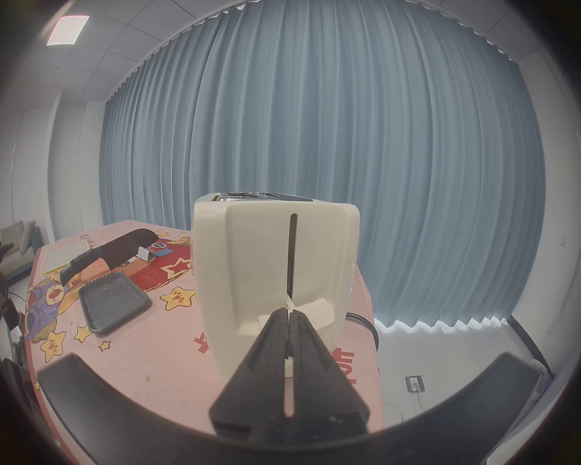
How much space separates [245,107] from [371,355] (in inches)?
48.01

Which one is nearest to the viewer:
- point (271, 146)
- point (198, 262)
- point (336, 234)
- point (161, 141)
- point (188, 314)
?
point (198, 262)

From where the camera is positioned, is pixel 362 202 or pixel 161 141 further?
pixel 161 141

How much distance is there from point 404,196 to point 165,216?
6.186 ft

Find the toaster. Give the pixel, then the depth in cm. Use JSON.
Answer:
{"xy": [243, 272], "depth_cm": 8.1}

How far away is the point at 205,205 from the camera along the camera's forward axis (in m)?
0.070

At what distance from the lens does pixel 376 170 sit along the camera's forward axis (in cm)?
77.1

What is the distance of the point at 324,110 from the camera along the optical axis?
766 mm

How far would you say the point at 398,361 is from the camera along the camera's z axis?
2.317 feet

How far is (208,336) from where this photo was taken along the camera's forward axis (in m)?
0.085

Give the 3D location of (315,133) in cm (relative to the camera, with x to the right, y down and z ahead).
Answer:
(14.5, -57.7, 81.5)

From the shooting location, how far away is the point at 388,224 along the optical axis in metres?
0.822

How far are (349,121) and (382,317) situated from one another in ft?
4.366

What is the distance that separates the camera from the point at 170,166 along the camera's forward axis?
3.578ft

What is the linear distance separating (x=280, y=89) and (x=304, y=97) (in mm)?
175

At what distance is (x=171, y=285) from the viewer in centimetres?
23.1

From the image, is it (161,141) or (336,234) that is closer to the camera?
(336,234)

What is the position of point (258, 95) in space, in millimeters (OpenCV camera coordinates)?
(-206, -870, 794)

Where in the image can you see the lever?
(318,311)
